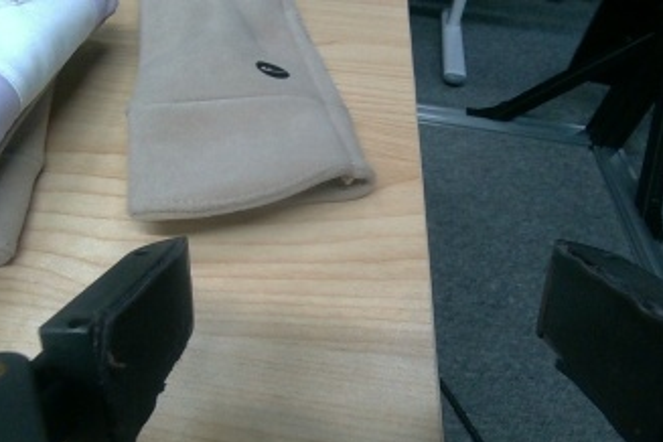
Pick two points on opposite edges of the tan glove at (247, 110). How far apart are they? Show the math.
True span ≈ 8.7 cm
Edges: (128, 110), (347, 110)
Span in the image = 347 - 128 = 219 px
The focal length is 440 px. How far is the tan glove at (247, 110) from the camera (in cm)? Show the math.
Depth = focal length · true span / span in the image = 440 · 8.7 / 219 = 17.5 cm
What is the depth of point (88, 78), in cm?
20.2
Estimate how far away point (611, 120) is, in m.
1.15
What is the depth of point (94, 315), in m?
0.06
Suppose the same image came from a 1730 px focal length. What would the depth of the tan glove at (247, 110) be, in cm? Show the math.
Depth = focal length · true span / span in the image = 1730 · 8.7 / 219 = 68.7 cm
